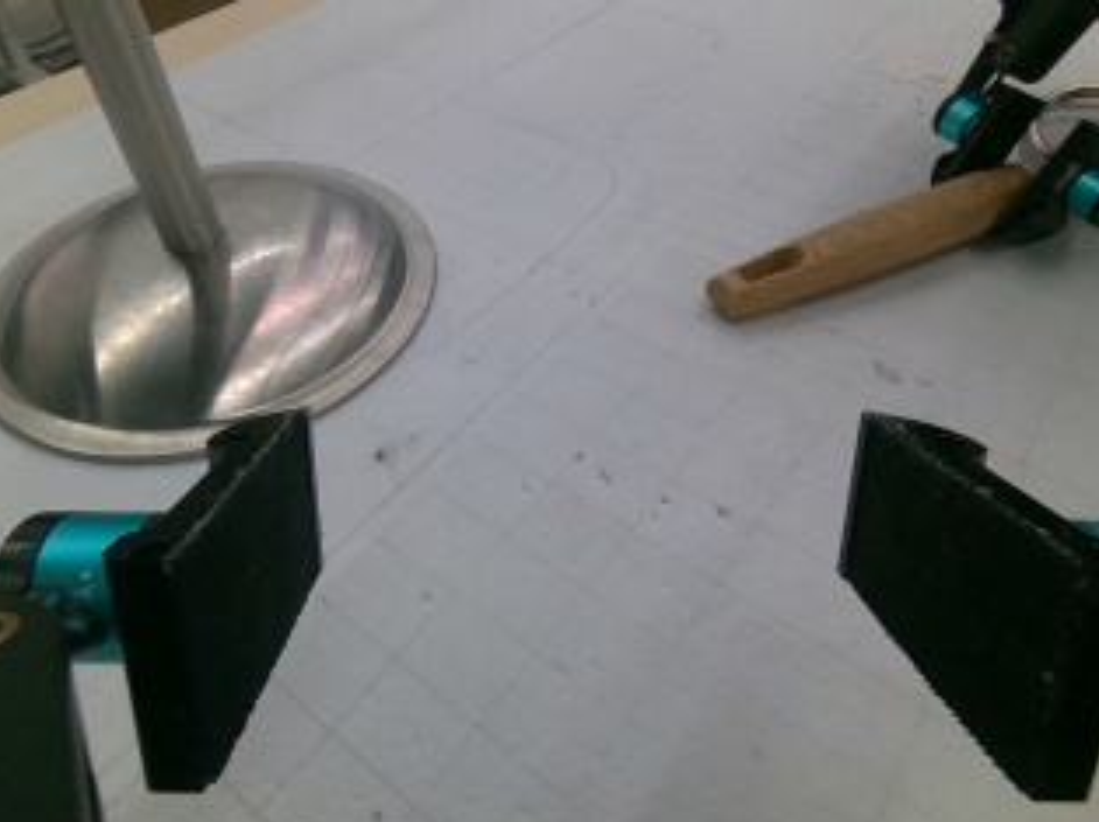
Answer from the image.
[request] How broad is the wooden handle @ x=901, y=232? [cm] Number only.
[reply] 1.9
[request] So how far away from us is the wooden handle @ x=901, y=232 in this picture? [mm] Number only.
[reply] 242
